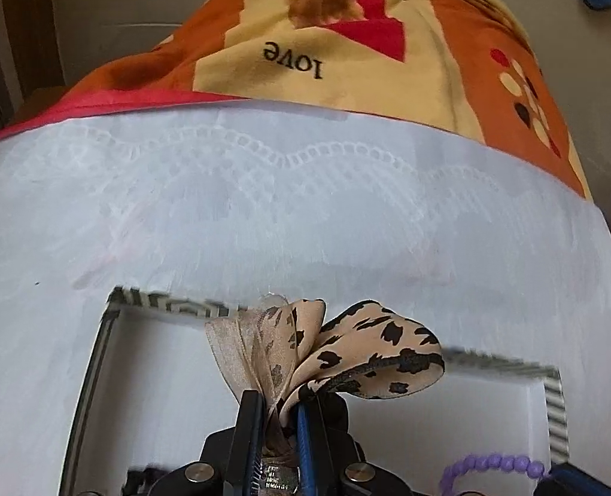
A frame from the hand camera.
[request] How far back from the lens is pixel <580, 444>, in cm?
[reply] I'd say 24.6 centimetres.
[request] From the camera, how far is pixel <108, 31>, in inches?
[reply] 18.2 inches.
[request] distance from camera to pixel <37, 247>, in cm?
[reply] 20.6 centimetres from the camera.
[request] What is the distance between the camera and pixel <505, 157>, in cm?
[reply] 31.3 centimetres.
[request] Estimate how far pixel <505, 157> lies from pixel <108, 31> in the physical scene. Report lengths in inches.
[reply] Roughly 23.2 inches in a straight line.
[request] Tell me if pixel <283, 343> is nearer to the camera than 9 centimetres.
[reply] No
